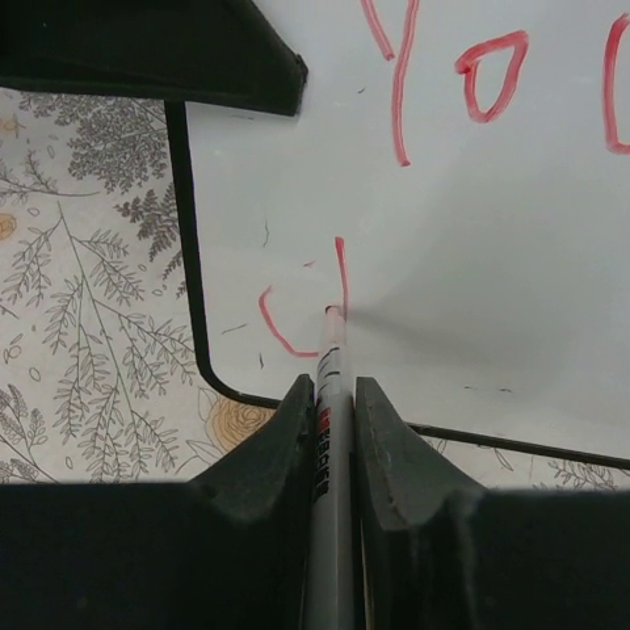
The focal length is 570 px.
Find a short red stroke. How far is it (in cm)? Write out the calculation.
Location: (515, 40)
Opposite edges: (487, 41), (507, 105)
Apparent size = sqrt((507 - 487)^2 + (105 - 41)^2) = 67 px
Real size: about 1.7 cm
Distance = focal length * real size / apparent size = 570 * 1.7 / 67 = 14.5 cm
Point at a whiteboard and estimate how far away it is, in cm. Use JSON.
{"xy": [612, 307], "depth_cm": 18.6}
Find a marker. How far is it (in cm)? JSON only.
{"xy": [330, 587], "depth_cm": 8.8}
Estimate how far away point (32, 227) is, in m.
0.294
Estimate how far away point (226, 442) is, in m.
0.253
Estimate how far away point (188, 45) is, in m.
0.139
